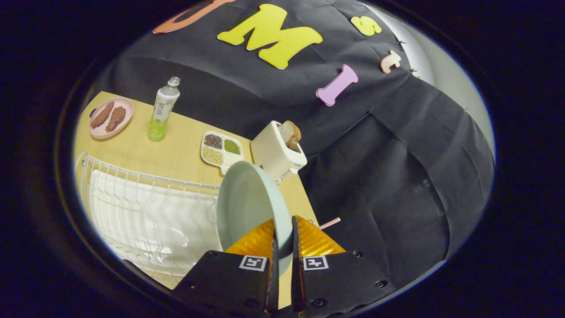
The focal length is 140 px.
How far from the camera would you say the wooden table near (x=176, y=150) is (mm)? 342 mm
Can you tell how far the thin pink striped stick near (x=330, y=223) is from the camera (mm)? 379 mm
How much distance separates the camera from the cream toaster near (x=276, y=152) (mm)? 469 mm
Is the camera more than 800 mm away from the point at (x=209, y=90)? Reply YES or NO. NO
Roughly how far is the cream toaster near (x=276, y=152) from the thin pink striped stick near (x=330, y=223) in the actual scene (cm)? 31.4 cm
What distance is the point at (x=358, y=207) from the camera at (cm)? 74.8 cm
